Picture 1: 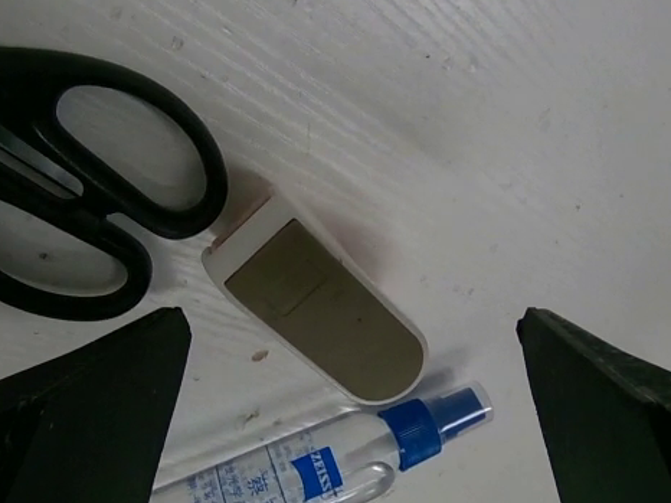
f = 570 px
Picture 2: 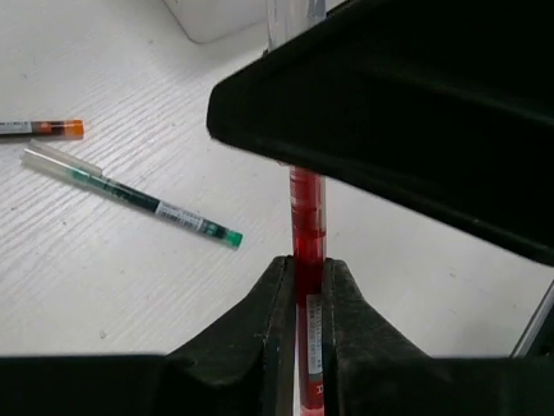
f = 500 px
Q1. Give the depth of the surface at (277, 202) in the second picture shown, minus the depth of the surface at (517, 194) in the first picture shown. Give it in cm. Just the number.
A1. 17.6

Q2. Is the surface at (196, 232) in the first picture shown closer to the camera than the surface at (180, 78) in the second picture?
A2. yes

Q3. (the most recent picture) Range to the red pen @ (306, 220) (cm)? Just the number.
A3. 13.5

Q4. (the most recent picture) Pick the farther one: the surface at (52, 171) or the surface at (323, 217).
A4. surface at (52, 171)

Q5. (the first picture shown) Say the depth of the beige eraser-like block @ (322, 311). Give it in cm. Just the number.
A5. 14.1

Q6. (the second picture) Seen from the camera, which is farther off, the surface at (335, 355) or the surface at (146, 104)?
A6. surface at (146, 104)

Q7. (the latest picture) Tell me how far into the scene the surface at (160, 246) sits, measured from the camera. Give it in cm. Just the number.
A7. 32.9

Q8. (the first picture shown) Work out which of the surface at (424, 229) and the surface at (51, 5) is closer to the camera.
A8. surface at (51, 5)

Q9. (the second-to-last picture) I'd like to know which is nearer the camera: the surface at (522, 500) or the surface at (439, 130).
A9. surface at (439, 130)

